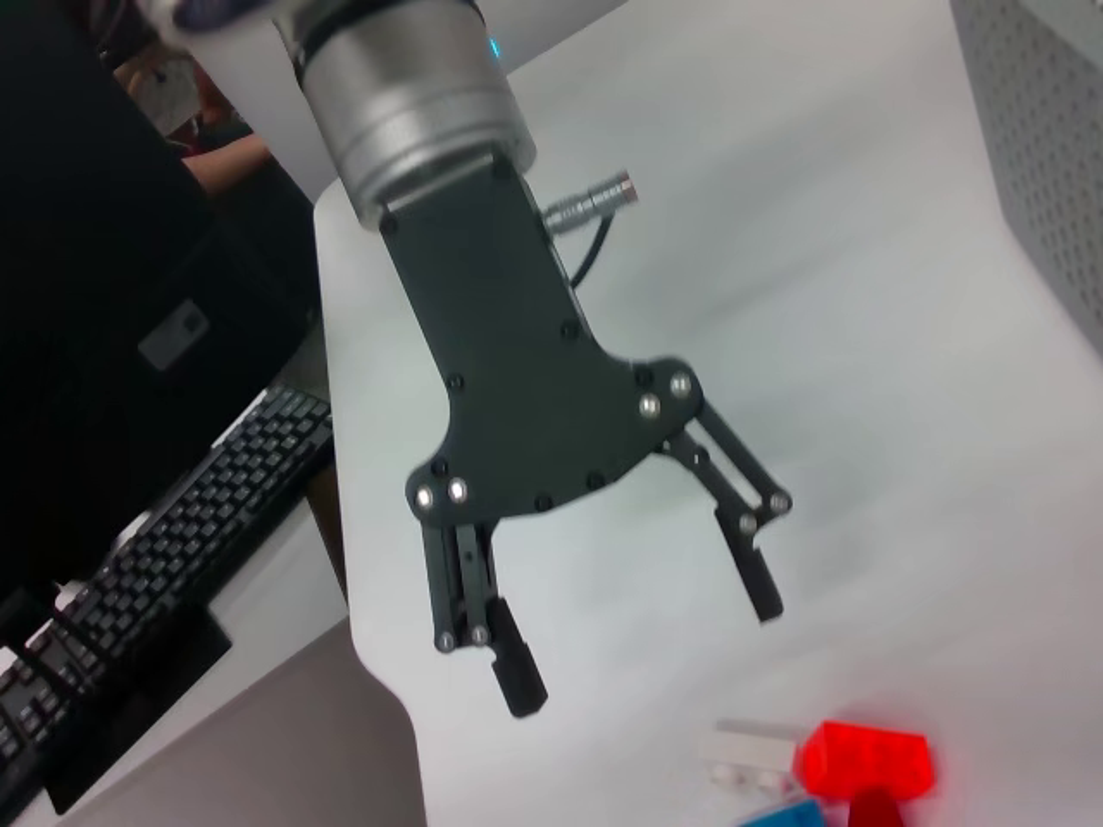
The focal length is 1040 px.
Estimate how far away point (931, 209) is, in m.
0.448
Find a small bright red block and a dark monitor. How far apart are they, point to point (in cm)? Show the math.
Small bright red block: pixel (848, 758), depth ≈ 30.8 cm
Dark monitor: pixel (147, 319), depth ≈ 72.5 cm
Offset in the image plane ≈ 40.6 cm
Depth offset = 72.5 - 30.8 = 41.7 cm
Straight-line distance = √(offset in the image plane² + depth offset²) = √(40.6² + 41.7²) = 58.2 cm
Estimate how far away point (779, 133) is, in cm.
52.7
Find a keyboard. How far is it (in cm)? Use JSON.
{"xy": [247, 486], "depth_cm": 86.7}
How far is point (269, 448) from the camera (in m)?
0.886
